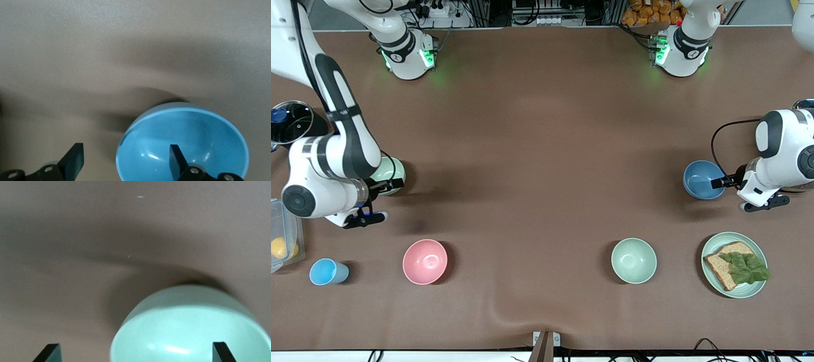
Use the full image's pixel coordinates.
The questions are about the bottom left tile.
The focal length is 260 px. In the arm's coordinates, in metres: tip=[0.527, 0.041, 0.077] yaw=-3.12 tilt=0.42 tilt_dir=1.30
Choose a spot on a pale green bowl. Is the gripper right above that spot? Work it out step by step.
Pale green bowl: pixel (193, 354)
Where the gripper would land: (154, 268)
Offset right in the image ≈ 0.043 m
Offset up in the image ≈ -0.096 m
Image right, in the arm's axes = (cos(yaw), sin(yaw)) = (cos(-3.12), sin(-3.12)) = (-1.000, -0.022)
Image up, in the arm's axes = (-sin(yaw), cos(yaw)) = (0.022, -1.000)
Move = offset right · image right + offset up · image up = 0.043 · (-1.000, -0.022) + (-0.096) · (0.022, -1.000) = (-0.045, 0.095) m
Goal = tip + move = (0.527, 0.041) + (-0.045, 0.095) = (0.482, 0.136) m
Length of the move = √((-0.045)² + 0.095²) = 0.105 m
Lined up (within 0.02 m)? 0.105 ≥ 0.02, so no
